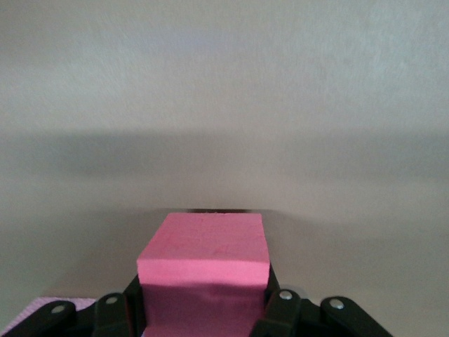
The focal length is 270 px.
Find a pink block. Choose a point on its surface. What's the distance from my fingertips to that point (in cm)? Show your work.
Where the fingertips would meet: pixel (208, 268), depth: about 16.4 cm
Pink block: pixel (203, 267), depth: about 11.4 cm
Forward = object depth - fingertip depth = 11.4 - 16.4 = -5.0 cm
Right of the fingertips: about 0.1 cm
Down from the fingertips: about -1.9 cm
Distance = sqrt(forward^2 + right^2 + down^2) = sqrt((-5.0)^2 + 0.1^2 + (-1.9)^2) = 5.3 cm
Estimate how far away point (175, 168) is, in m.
0.184
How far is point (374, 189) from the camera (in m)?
0.177
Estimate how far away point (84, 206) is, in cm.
19.6
